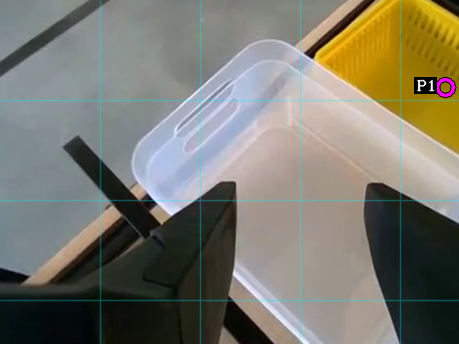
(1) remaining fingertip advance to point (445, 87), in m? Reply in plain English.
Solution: Looks like 0.298 m.
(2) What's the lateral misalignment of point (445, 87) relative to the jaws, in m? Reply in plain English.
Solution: Probably 0.157 m to the right.
